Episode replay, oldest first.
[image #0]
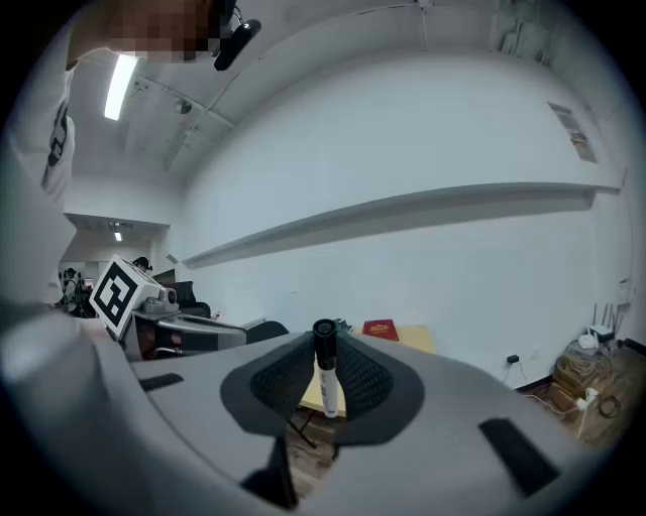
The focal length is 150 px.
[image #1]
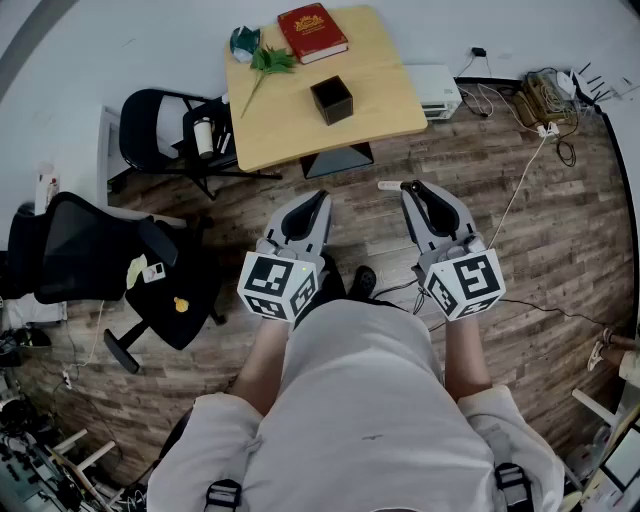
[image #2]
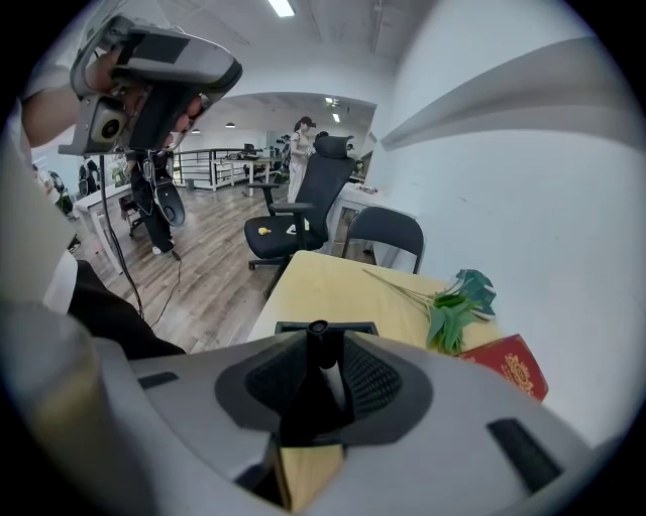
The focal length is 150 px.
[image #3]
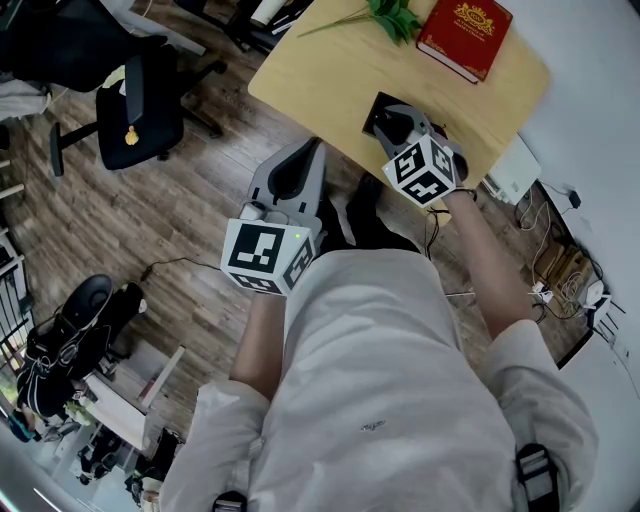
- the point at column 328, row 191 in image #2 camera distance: 97 centimeters
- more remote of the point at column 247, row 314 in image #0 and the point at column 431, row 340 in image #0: the point at column 247, row 314 in image #0
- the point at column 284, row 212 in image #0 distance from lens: 101 centimeters
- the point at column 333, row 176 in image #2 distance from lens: 94 centimeters
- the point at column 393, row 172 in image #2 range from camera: 164 centimeters
